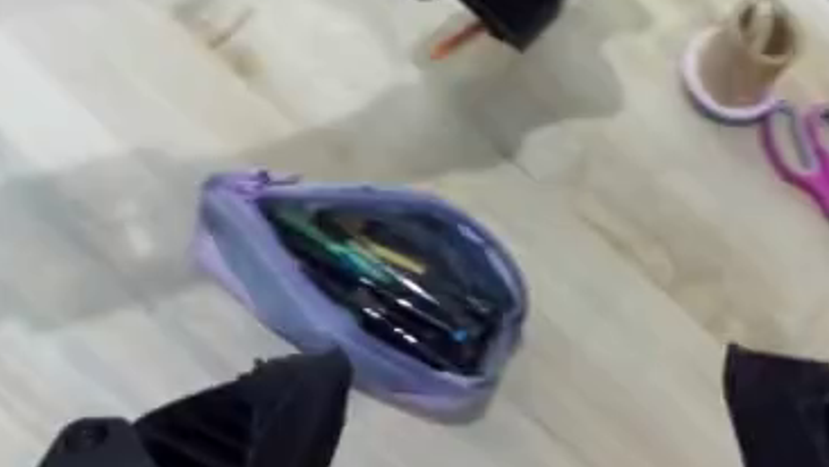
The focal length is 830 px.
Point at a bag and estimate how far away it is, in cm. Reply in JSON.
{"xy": [252, 261], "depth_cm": 48.1}
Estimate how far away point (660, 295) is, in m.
0.60
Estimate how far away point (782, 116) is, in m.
0.66
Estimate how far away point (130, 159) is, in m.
0.55
